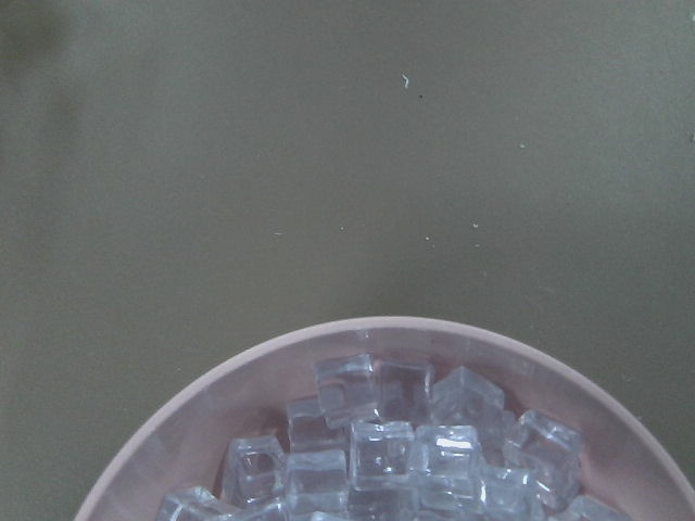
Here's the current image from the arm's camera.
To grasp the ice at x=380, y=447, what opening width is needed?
Approximately 2.2 cm.

